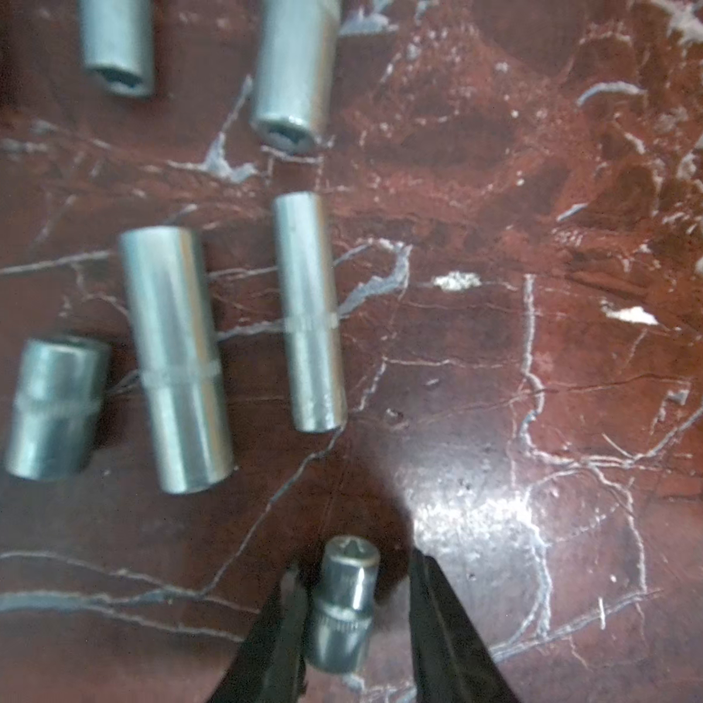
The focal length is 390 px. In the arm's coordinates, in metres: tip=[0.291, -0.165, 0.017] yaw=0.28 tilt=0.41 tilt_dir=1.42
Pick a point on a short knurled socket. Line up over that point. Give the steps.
Short knurled socket: pixel (343, 608)
Spot straight below the gripper: (359, 572)
Error right in the image ≈ -0.004 m
Error up in the image ≈ -0.004 m
Image right, in the arm's axes = (cos(yaw), sin(yaw)) = (cos(0.28), sin(0.28)) = (0.961, 0.276)
Image up, in the arm's axes = (-sin(yaw), cos(yaw)) = (-0.276, 0.961)
Move = error right × image right + error up × image up = -0.004 × (0.961, 0.276) + (-0.004) × (-0.276, 0.961) = (-0.003, -0.005) m
New position = tip + move = (0.291, -0.165) + (-0.003, -0.005) = (0.288, -0.170) m
Length of the move = √((-0.003)² + (-0.005)²) = 0.006 m
Lined up before moving (within 0.02 m)? 0.006 < 0.02, so yes
